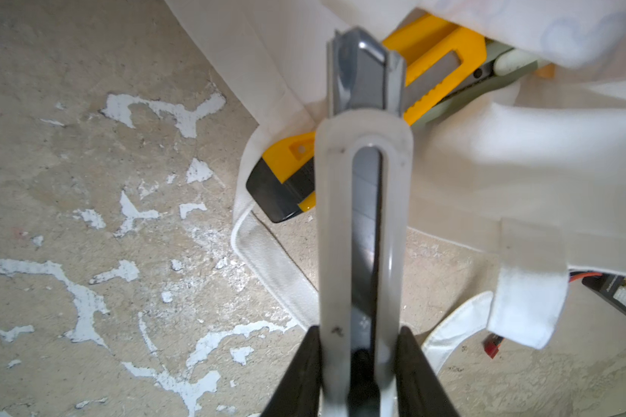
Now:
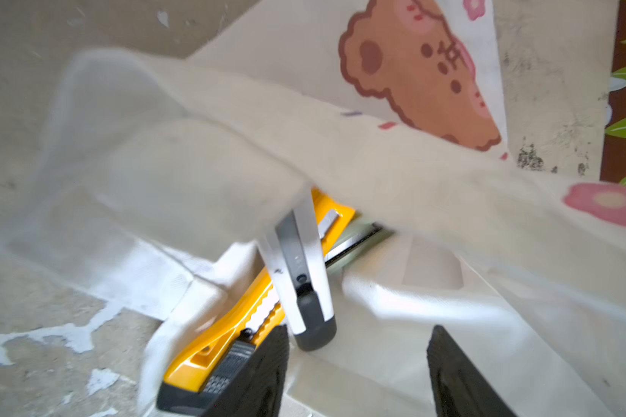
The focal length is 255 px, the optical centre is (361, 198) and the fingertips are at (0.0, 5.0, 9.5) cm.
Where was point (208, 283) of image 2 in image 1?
[296, 98]
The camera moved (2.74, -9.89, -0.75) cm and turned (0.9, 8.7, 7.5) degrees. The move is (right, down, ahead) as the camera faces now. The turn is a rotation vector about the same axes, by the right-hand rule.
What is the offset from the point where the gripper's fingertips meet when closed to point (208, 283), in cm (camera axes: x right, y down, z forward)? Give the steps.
Match in image 1: (296, 98)
Lens distortion: small
Corrected for the turn = (296, 98) rotated by (-0.9, -8.7, -7.5) degrees = (240, 109)
Parallax in y = 109 - 283 = -174 px
Pixels from centre = 109 - 198 = -89 px
Depth = (focal length * move down - pixels from centre * move ahead) / parallax = (255 * (-9.89) - (-89) * (-0.75)) / (-174) = (-2521.95 - 66.75) / (-174) = -2588.7 / (-174) = 14.9 cm
Right of the camera: about -8.9 cm
Down from the camera: about 4.7 cm
From the fingertips = (right, down, depth) - fingertips = (-8.9, 4.7, 14.9) - (0.0, 5.0, 9.5) = (-8.9, -0.3, 5.4) cm
Between the fingers? no
